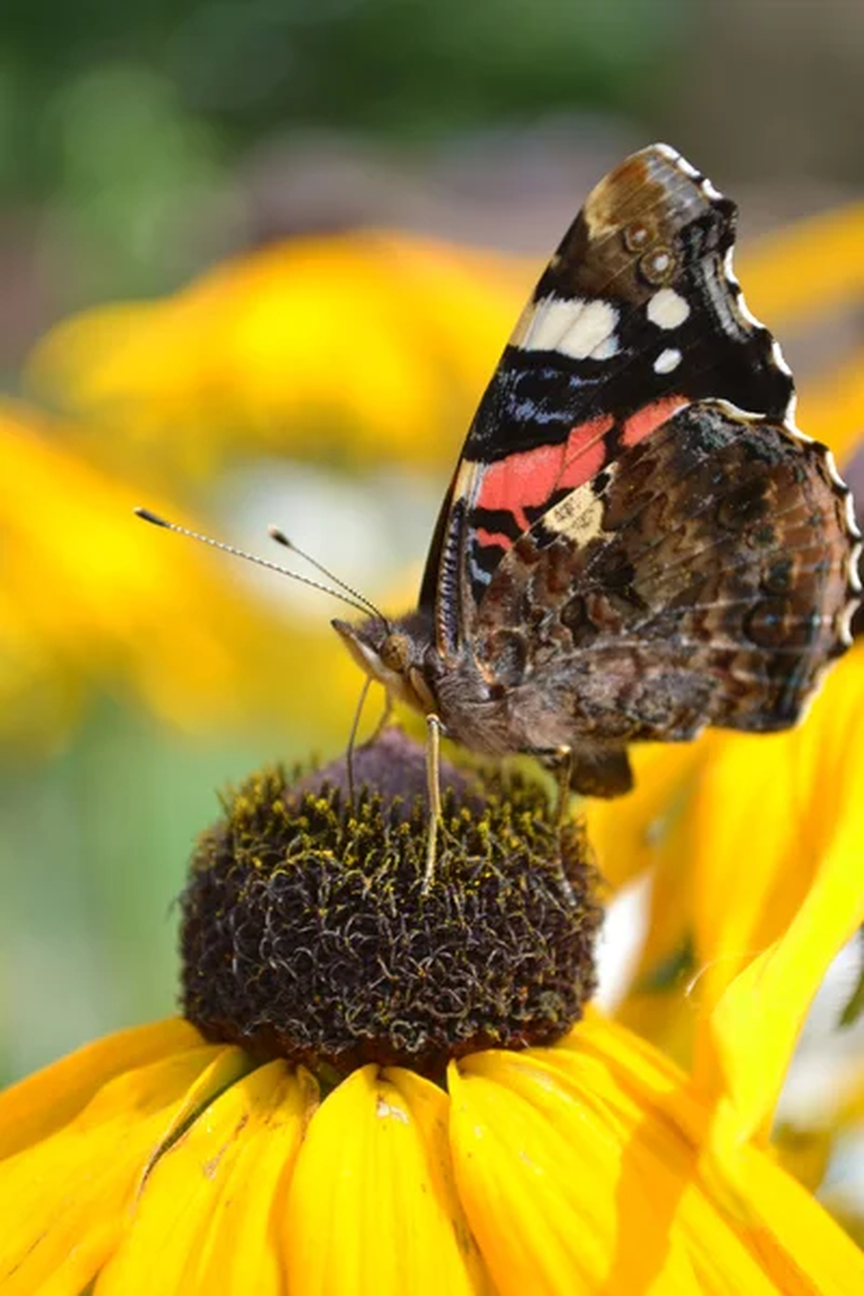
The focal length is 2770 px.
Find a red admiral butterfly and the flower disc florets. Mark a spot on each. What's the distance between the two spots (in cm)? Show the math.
Red admiral butterfly: at (631, 508), depth ≈ 13.9 cm
Flower disc florets: at (376, 925), depth ≈ 12.8 cm
Gap in the image plane ≈ 2.3 cm
Depth gap = 13.9 - 12.8 = 1.1 cm
Total distance = sqrt(gap in the image plane^2 + depth gap^2) = sqrt(2.3^2 + 1.1^2) = 2.5 cm
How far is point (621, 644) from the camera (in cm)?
14.1
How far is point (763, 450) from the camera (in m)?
0.14
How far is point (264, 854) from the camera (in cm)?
13.1
